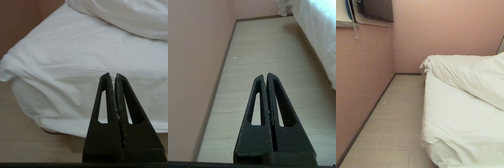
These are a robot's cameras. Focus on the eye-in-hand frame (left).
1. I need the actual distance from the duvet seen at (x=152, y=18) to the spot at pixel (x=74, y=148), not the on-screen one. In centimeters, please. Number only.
67.4
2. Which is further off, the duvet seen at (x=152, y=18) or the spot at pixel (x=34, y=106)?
spot at pixel (x=34, y=106)
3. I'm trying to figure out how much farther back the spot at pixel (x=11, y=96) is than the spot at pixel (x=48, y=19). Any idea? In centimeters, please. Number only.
42.5
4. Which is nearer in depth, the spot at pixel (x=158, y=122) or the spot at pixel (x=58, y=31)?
spot at pixel (x=158, y=122)
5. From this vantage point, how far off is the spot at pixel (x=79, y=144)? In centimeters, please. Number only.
73.5
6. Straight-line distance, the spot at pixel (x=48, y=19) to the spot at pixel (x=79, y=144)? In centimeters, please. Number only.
62.7
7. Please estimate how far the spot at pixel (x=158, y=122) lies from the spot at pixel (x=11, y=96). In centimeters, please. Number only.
104.8
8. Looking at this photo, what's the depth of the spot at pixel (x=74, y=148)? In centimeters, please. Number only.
77.1
